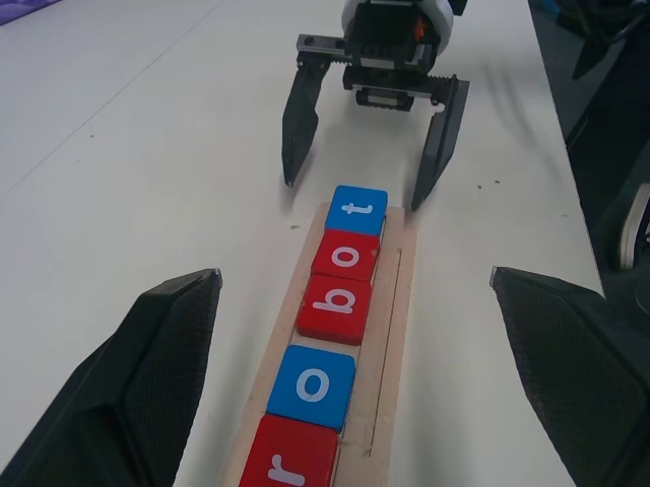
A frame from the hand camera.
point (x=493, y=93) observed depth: 32 cm
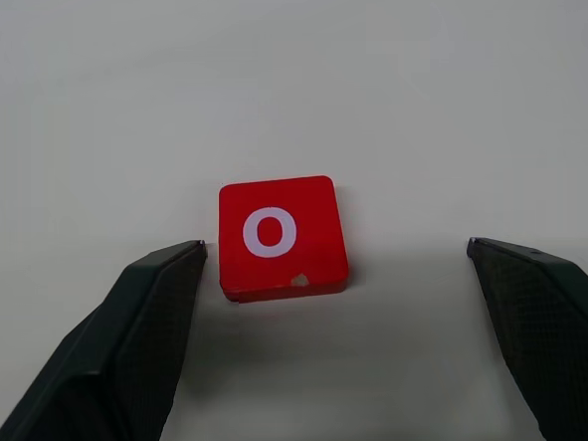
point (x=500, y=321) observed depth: 9 cm
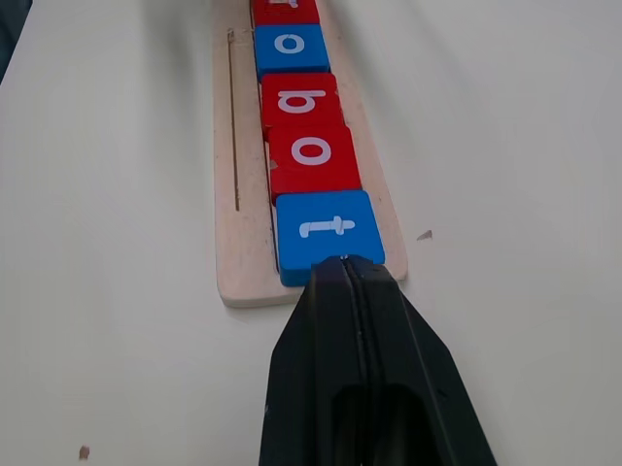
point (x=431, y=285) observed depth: 13 cm
